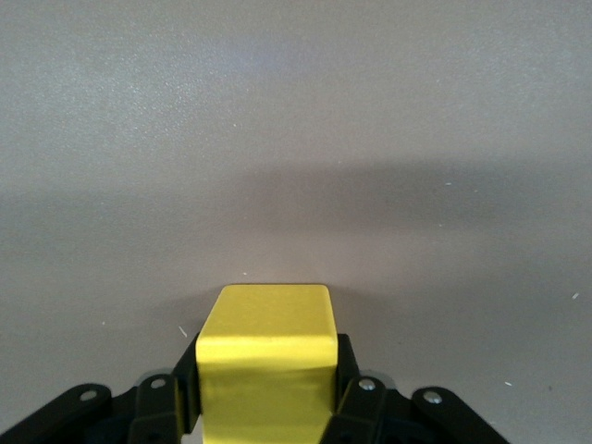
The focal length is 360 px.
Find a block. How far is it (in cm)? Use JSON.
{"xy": [265, 346], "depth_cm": 12.1}
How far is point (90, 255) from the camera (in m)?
0.163
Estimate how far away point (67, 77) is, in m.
0.145
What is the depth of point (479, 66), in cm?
14.6
